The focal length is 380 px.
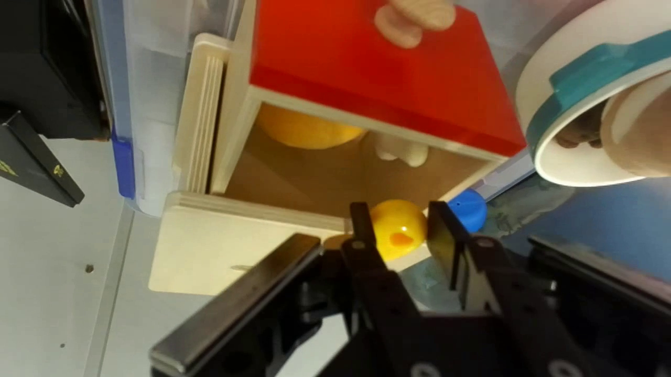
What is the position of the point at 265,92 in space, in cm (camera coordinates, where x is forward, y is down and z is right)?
(12.6, -3.1, -2.3)

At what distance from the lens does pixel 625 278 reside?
108 millimetres

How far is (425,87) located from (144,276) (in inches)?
44.63

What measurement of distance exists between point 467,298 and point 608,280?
40 mm

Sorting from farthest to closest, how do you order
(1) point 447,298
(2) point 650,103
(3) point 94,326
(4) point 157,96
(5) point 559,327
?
(3) point 94,326, (1) point 447,298, (4) point 157,96, (2) point 650,103, (5) point 559,327

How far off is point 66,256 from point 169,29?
1.067 meters

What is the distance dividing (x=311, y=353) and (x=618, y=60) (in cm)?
115.8

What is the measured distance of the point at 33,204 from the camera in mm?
1043

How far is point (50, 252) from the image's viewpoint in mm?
1024

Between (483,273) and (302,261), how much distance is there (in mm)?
51

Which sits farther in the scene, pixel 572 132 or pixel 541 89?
pixel 572 132

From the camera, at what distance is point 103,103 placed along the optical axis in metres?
0.460

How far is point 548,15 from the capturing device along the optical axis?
0.220m

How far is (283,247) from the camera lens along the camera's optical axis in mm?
123

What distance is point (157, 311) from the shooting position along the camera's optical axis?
1059mm

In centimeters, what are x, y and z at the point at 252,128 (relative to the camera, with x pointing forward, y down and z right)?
(25.6, -4.0, -5.4)

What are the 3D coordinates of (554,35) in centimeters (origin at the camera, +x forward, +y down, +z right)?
(22.2, -8.8, 12.7)

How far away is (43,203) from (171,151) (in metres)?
0.988

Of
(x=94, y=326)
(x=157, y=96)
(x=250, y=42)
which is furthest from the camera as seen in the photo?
(x=94, y=326)

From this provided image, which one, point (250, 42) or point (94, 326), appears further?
point (94, 326)

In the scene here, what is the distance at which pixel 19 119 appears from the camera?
0.351 m

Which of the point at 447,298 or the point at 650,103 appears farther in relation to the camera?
the point at 447,298

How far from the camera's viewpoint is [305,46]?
13.3 centimetres
